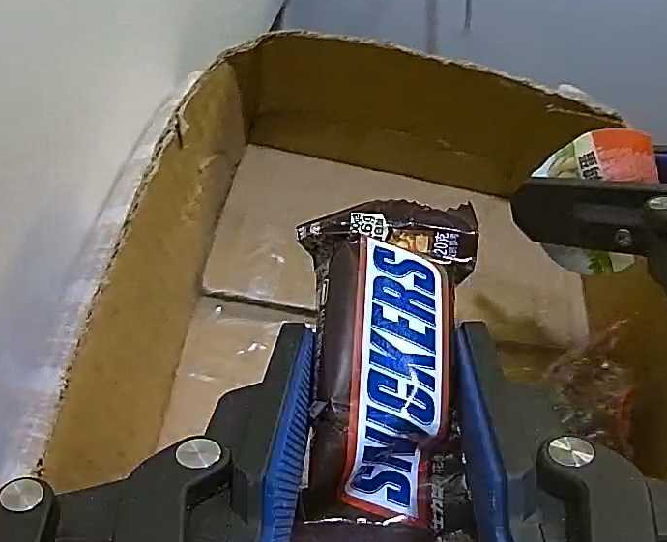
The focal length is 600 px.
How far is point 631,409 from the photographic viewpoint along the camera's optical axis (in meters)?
0.17

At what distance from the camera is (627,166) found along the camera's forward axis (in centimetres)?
14.9

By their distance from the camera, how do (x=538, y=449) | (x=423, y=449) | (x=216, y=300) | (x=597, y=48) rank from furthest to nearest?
1. (x=597, y=48)
2. (x=216, y=300)
3. (x=423, y=449)
4. (x=538, y=449)

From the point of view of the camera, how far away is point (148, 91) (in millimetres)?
276

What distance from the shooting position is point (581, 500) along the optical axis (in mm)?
71

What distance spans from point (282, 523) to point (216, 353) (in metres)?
0.13

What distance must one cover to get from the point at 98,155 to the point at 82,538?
0.20 m

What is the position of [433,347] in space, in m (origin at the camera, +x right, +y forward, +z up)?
(0.019, 0.112, -0.015)

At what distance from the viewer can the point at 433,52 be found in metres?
0.68

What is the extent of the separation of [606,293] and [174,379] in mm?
167

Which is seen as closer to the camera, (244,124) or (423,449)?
(423,449)

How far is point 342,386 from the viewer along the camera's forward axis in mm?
108

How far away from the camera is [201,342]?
0.21m

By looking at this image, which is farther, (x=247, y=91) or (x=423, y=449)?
(x=247, y=91)

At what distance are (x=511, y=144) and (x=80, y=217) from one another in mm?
187

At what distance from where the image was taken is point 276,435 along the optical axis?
0.296 feet

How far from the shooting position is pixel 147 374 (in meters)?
0.17

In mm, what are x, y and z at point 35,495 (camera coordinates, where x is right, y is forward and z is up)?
(-42, 73, -33)

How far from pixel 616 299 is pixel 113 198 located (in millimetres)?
224

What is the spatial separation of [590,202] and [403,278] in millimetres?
58

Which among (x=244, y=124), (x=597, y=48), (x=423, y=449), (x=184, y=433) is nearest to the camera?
(x=423, y=449)

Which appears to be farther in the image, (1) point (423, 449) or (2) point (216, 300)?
(2) point (216, 300)

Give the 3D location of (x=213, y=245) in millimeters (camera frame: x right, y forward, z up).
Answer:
(-46, 226, 9)
